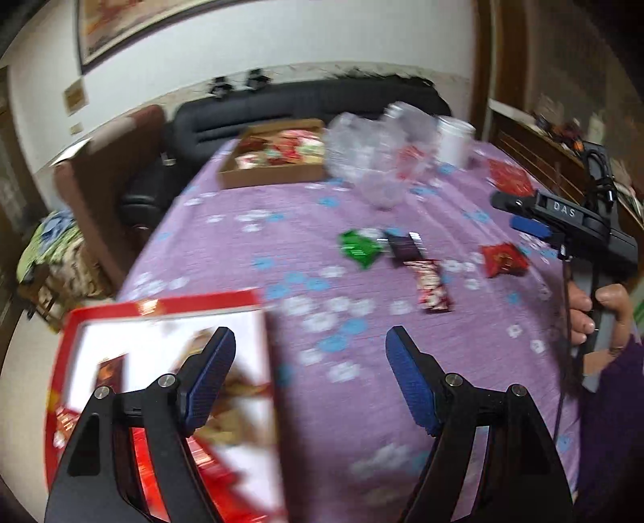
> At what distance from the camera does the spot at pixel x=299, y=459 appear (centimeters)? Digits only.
14.5
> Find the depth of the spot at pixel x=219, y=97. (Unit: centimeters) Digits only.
121.9
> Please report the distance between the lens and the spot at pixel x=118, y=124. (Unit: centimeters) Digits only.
92.2
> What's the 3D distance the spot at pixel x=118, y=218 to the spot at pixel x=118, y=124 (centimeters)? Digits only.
55.8
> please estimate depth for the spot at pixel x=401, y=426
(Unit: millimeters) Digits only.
157
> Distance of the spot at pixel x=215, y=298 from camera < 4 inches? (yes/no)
no
